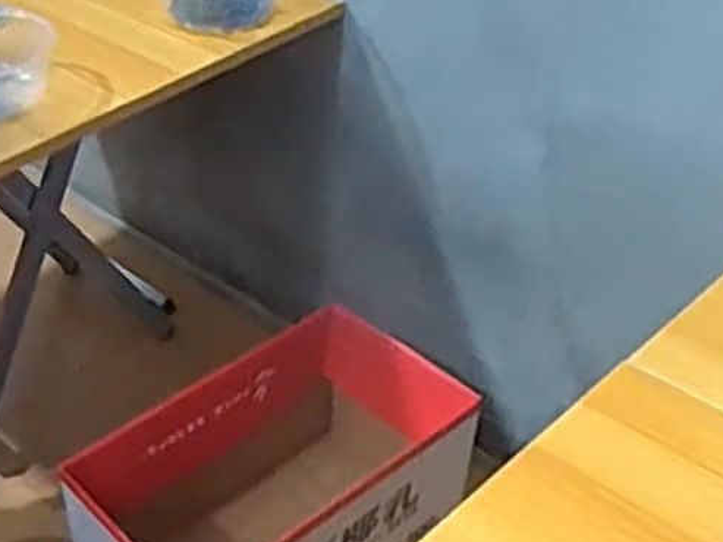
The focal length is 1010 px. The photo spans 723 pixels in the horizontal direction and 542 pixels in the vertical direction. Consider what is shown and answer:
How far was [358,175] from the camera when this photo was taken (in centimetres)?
115.5

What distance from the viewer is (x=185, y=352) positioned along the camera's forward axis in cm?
137.9

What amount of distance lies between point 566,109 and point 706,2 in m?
0.148

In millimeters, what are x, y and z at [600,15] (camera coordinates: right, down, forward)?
(188, -208, 890)

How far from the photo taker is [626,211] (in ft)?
3.076

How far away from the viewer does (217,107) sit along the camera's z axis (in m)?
1.295

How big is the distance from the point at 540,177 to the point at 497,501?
0.497 metres

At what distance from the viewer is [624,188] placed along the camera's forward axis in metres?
0.932

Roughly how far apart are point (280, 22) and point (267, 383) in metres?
0.372

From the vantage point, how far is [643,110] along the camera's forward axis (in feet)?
2.956

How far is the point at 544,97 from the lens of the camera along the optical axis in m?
0.953

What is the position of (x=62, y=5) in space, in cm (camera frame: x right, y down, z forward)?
(-35.4, -31.4, 116.1)

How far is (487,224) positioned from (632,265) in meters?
0.152

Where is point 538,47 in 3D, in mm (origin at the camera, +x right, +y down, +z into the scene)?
(147, -193, 935)

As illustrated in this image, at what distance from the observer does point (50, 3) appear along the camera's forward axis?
1168 mm

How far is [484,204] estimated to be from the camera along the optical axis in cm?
103.6
